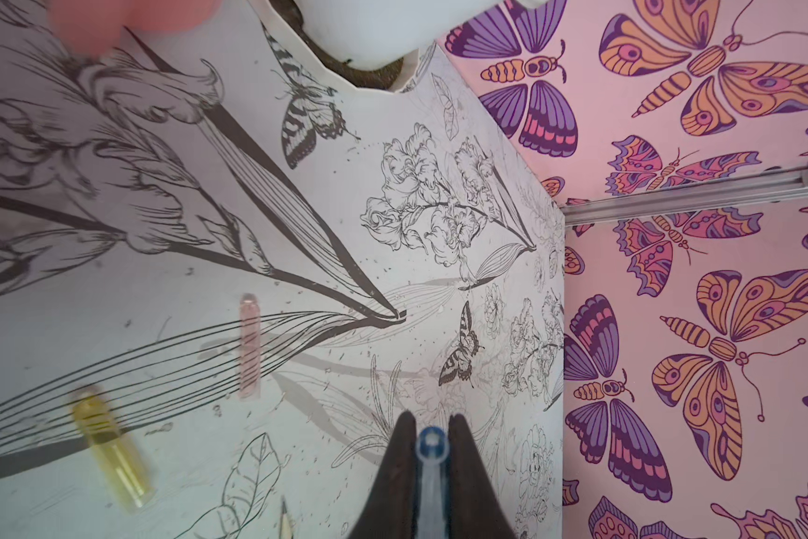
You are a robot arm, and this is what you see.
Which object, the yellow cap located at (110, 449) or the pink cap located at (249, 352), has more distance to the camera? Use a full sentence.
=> Comparing how far the yellow cap located at (110, 449) and the pink cap located at (249, 352) are from the camera, the farther is the pink cap.
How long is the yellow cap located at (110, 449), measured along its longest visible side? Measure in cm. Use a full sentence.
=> End to end, the yellow cap located at (110, 449) spans about 5.5 centimetres.
